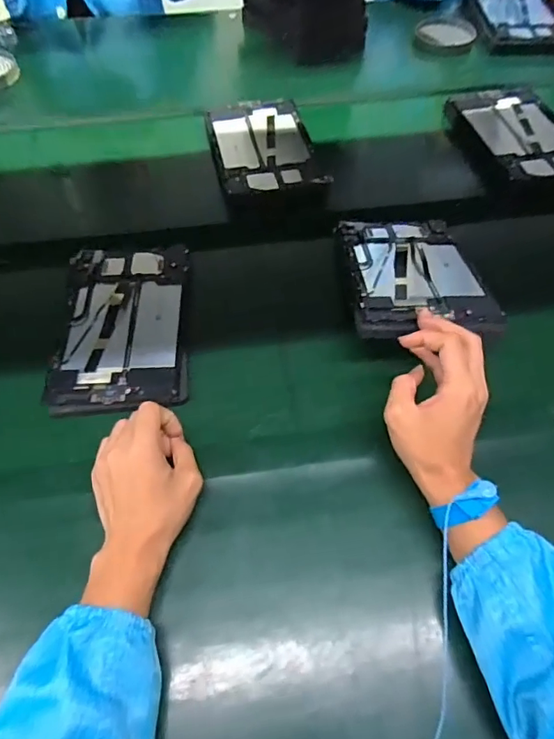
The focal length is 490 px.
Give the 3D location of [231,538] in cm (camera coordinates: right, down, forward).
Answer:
(-4.3, 16.0, 45.2)

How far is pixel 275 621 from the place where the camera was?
16.44 inches

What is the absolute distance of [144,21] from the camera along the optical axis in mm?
1155

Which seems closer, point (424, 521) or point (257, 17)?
point (424, 521)

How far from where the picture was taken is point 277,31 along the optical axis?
95.1cm

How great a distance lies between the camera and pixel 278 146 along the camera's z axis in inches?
30.66

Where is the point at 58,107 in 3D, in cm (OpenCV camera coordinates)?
(-52.1, -62.2, 116.9)

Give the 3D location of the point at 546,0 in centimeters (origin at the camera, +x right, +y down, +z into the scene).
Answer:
(54.9, -75.2, 104.2)

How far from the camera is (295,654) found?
401 millimetres

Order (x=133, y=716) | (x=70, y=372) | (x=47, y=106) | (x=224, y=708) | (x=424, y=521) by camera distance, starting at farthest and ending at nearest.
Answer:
1. (x=47, y=106)
2. (x=70, y=372)
3. (x=424, y=521)
4. (x=224, y=708)
5. (x=133, y=716)

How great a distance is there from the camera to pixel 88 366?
55.0 centimetres

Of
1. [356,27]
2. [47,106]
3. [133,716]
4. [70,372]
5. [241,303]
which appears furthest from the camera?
[47,106]

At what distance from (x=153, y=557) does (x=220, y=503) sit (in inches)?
3.28

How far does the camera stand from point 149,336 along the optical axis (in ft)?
1.906

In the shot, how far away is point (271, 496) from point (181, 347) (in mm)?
214

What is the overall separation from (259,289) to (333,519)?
0.971 feet

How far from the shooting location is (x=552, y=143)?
2.553 ft

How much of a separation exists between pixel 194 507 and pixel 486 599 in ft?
0.835

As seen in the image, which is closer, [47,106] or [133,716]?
[133,716]

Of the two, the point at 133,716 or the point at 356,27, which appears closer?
the point at 133,716

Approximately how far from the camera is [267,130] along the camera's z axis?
2.618 ft

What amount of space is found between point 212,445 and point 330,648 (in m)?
0.219

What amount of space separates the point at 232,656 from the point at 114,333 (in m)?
0.372
